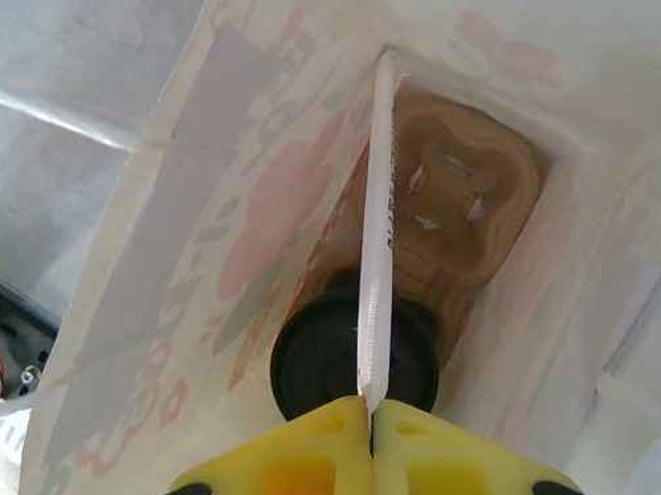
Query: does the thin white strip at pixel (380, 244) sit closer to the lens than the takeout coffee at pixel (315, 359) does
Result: yes
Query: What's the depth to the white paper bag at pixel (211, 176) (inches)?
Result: 6.4 inches
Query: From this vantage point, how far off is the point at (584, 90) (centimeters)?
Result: 15.1 centimeters
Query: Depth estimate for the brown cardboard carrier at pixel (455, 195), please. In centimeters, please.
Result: 36.3 centimeters
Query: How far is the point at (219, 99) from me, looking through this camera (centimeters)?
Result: 14.2 centimeters
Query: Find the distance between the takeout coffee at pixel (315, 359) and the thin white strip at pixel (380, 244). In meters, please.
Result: 0.172 meters
